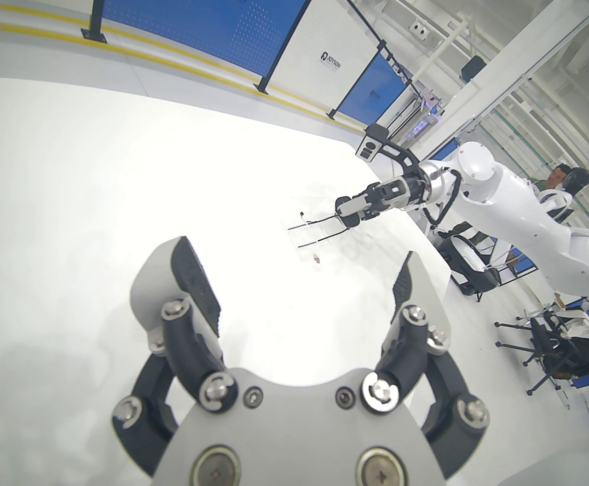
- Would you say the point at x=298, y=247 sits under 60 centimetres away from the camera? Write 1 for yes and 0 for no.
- 1
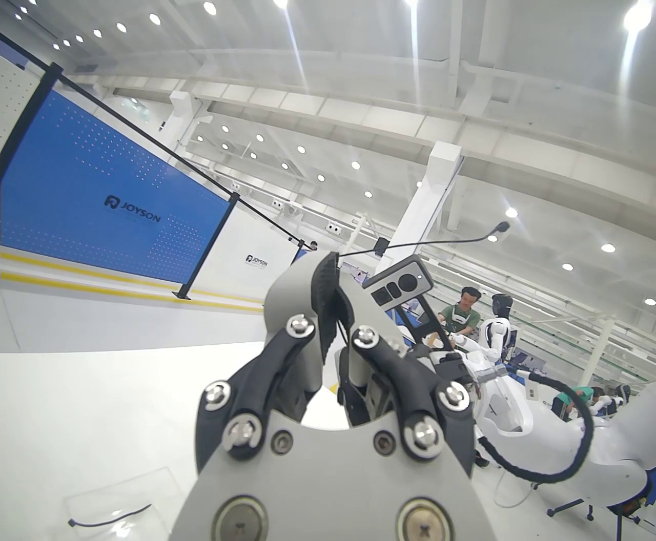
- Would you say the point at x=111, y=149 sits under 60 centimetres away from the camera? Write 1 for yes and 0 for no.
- 0
